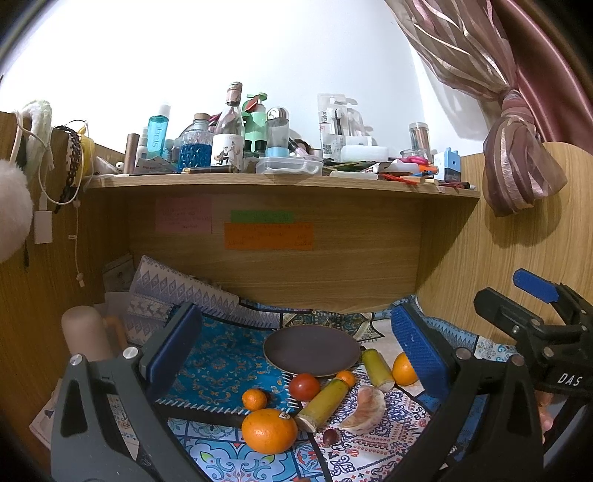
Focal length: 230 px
Q: In terms of depth, which comes first from the camera: the spot at pixel (345,230) or the blue patterned cloth seen at (218,371)? Reply in plain English.
A: The blue patterned cloth seen at (218,371) is in front.
Q: Kindly provide the distance between the spot at pixel (184,299) and the blue patterned cloth seen at (218,371). Report lengths in centimetres. Roughly is fine. Reply in plain English.
A: Roughly 15 cm in a straight line.
Q: Tell me the distance from the viewpoint to the spot at pixel (300,258). Report lengths in centimetres. Roughly is fine. Reply in plain English.
A: Approximately 54 cm.
Q: Distance of the spot at pixel (421,405) relative to the spot at pixel (345,230) in centimetres? Roughly is fine. Reply in plain English.
A: That's roughly 42 cm.
Q: What's the straight distance from the spot at pixel (416,251) over to the spot at pixel (106,287) in centimetres? Roughly is fine. Reply in plain English.
A: Close to 78 cm.
